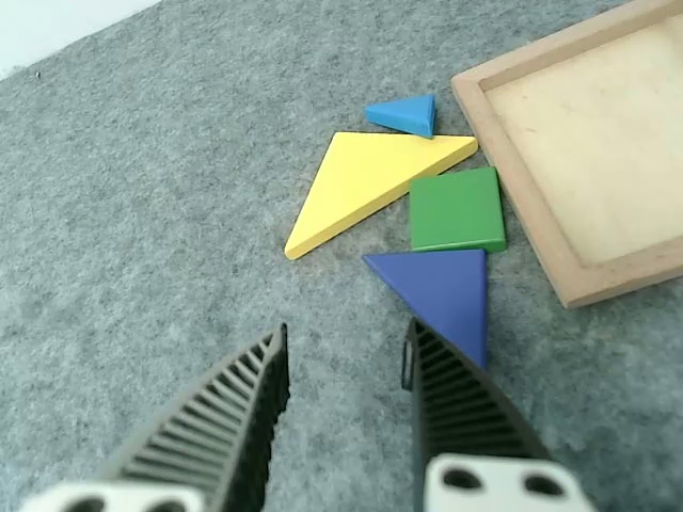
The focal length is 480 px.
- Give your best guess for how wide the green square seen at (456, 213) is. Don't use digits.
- three centimetres
